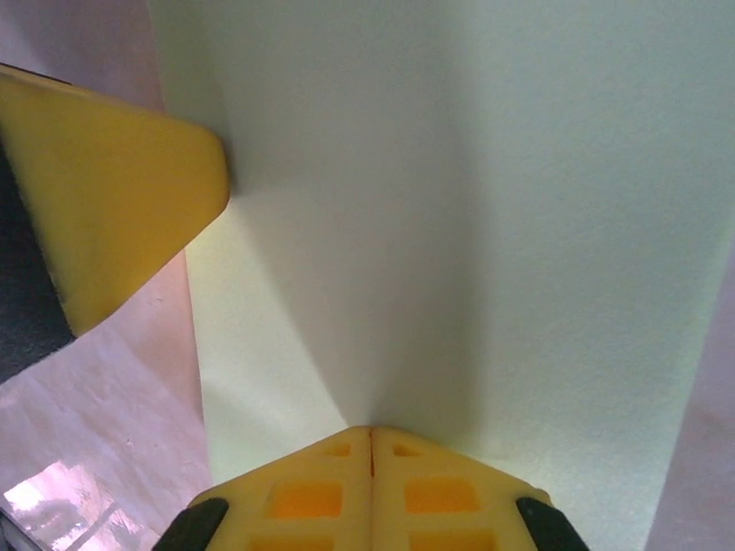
How far apart, point to point, are the surface at x=138, y=168 and the surface at x=470, y=43? A rough figure will do.
5 cm

camera distance: the surface at x=422, y=457 less than the surface at x=46, y=431?
yes

Find the depth of the surface at x=138, y=168. A rough figure will do.
7 cm

More than 10 cm between the camera and the surface at x=589, y=397?
no

